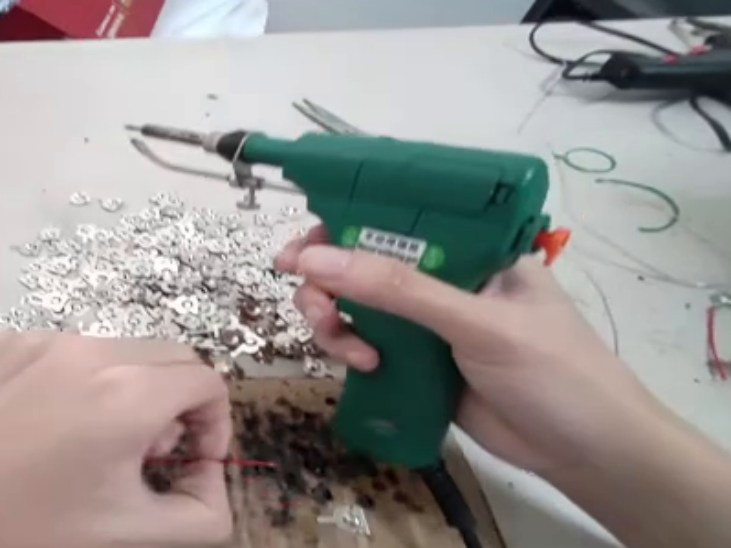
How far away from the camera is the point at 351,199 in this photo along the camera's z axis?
232 millimetres

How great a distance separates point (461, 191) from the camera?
0.215 metres

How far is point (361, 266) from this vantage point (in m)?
0.209

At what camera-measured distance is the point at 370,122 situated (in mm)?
465

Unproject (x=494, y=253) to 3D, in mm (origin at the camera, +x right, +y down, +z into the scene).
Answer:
(36, -9, 218)

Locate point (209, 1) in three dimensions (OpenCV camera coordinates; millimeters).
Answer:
(-254, -642, 1002)

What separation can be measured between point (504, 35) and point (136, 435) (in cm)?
59.9

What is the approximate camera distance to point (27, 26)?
100.2 centimetres

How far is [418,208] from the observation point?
0.223 meters

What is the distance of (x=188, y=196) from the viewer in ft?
1.204

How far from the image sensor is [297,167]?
239 mm

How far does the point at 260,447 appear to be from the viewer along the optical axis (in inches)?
10.53

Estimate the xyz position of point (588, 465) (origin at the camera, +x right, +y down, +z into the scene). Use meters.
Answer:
(0.061, 0.077, 0.227)
